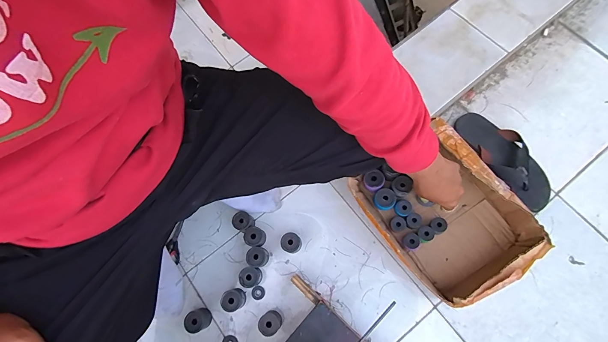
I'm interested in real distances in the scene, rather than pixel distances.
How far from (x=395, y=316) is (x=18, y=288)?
64.9 centimetres

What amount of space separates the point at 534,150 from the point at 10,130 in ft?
3.101

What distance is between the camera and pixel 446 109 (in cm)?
81.7

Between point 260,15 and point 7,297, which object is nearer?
point 260,15

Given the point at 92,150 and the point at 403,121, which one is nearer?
the point at 92,150

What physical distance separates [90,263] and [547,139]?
98.1 centimetres

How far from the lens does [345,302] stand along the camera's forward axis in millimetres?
681

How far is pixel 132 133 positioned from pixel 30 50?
143mm

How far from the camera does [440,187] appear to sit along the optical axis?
518mm

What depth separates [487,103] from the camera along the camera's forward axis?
0.806 meters

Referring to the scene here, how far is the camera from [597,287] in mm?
669

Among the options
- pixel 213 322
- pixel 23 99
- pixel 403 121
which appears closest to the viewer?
pixel 23 99

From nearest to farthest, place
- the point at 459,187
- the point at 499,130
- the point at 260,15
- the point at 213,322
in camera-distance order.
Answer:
the point at 260,15
the point at 459,187
the point at 213,322
the point at 499,130

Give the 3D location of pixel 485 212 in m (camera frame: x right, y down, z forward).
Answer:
(0.410, 0.093, 0.692)

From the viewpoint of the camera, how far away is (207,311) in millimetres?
687

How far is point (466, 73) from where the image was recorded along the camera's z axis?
0.771 meters

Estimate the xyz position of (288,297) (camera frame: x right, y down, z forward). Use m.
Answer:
(-0.034, 0.284, 0.690)

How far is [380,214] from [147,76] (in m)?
0.569

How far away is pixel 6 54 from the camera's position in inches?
6.92

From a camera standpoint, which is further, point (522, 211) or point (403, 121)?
point (522, 211)

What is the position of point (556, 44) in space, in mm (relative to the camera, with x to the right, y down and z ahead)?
(701, -351, 851)

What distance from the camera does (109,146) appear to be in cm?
31.0

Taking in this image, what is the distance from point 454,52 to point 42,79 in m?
0.851
